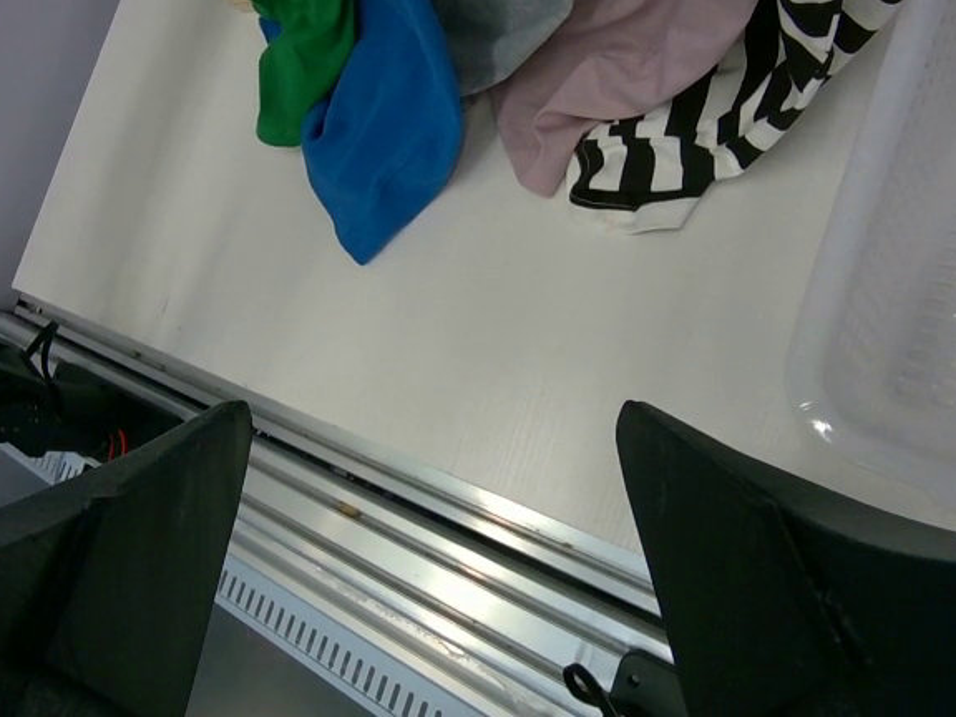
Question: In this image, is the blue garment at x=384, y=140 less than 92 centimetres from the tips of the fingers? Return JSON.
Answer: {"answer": true}

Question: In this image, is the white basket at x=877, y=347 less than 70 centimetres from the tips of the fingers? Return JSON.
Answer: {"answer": true}

